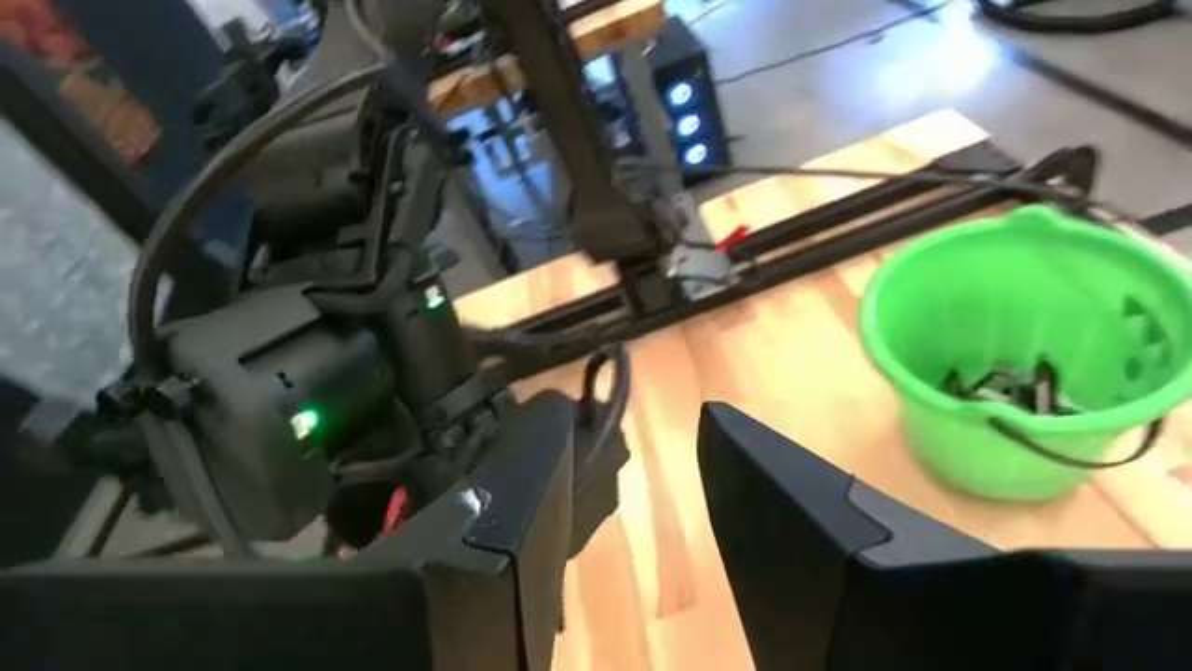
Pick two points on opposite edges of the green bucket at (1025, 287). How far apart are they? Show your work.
Real span ≈ 16.5 cm
Opposite edges: (984, 221), (1097, 466)
Span in the image = √((1097 - 984)² + (466 - 221)²) = 270 px
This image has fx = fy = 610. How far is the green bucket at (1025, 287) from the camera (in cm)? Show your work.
Depth = focal length × real span / span in the image = 610 × 16.5 / 270 = 37.3 cm
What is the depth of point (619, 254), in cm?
57.1
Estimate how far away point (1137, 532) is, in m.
0.363
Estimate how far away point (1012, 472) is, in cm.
35.5
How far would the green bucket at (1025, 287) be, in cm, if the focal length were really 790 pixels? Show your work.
Depth = focal length × real span / span in the image = 790 × 16.5 / 270 = 48.3 cm
